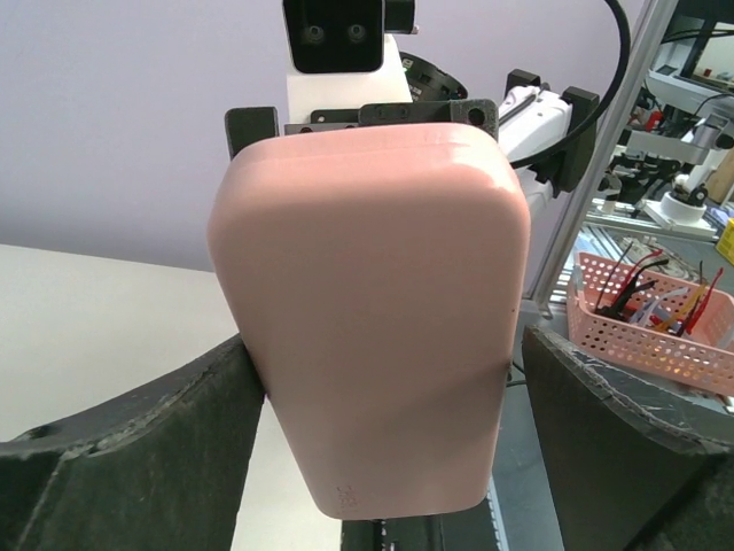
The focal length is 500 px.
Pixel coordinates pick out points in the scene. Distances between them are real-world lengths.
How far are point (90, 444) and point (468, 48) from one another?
0.73 meters

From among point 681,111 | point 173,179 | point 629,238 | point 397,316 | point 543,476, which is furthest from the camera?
point 629,238

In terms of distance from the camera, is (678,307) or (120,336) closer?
(120,336)

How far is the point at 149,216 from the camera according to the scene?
827 millimetres

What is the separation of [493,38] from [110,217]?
65.4 cm

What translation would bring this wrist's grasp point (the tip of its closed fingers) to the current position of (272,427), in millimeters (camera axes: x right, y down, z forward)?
(-117, 157, 430)

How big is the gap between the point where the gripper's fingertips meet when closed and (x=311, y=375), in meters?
0.03

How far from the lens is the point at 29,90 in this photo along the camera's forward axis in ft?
2.39

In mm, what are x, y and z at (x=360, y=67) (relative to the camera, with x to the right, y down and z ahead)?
(-3, -99, 236)

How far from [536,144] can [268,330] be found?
404mm

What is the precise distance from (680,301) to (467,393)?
903 millimetres

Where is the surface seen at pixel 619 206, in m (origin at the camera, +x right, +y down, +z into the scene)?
(0.714, -0.196, 1.347)

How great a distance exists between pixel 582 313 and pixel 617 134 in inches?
11.20

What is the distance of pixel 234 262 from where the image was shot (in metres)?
0.11

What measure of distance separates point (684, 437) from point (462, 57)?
71.4cm

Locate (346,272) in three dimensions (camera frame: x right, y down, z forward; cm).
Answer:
(-0.4, -0.1, 10.7)

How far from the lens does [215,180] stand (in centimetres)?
79.4

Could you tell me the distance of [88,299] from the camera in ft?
2.38

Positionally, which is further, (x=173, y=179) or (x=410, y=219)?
(x=173, y=179)

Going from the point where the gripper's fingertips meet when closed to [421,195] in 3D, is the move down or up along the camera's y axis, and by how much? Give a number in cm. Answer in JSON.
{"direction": "up", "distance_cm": 3.4}

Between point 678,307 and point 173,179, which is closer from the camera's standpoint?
point 173,179

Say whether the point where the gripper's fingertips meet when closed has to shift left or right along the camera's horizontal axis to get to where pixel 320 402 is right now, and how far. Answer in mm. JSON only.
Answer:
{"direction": "left", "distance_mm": 21}

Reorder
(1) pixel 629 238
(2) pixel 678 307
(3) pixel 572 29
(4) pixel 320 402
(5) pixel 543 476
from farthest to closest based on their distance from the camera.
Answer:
1. (1) pixel 629 238
2. (2) pixel 678 307
3. (3) pixel 572 29
4. (5) pixel 543 476
5. (4) pixel 320 402

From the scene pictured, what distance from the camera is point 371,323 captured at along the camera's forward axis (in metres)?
0.12

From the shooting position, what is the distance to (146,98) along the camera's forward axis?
730mm

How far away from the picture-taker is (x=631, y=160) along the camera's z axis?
131.0 cm

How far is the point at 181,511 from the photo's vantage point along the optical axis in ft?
0.30
